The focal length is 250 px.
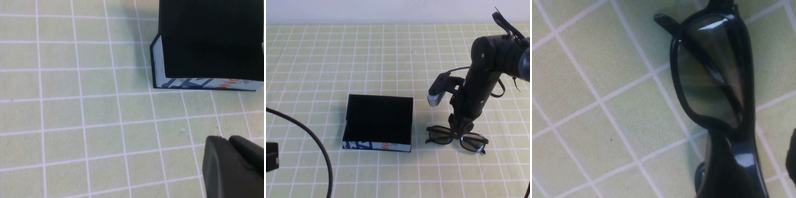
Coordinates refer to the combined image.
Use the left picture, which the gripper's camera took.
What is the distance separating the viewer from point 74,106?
0.315m

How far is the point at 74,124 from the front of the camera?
0.308 metres

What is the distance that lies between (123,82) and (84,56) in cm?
6.3

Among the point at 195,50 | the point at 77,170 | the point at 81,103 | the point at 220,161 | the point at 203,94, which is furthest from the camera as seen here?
the point at 203,94

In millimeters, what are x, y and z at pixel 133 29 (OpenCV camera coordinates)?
(5, -109, 372)

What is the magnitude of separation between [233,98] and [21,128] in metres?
0.299

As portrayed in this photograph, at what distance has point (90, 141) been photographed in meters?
0.306

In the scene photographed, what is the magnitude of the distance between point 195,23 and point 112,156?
212 millimetres

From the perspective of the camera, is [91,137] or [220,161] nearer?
[220,161]

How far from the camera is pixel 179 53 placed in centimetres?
33.6

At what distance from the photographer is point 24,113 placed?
297mm

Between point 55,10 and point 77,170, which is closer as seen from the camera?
point 77,170

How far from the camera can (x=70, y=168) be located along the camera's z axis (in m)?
0.292

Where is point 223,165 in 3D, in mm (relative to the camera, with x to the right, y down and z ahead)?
(32, 21, 85)

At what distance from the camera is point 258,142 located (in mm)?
368

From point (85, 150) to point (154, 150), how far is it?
0.088 metres

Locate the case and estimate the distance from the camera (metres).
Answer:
(210, 41), 0.353 metres

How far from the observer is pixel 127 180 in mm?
304
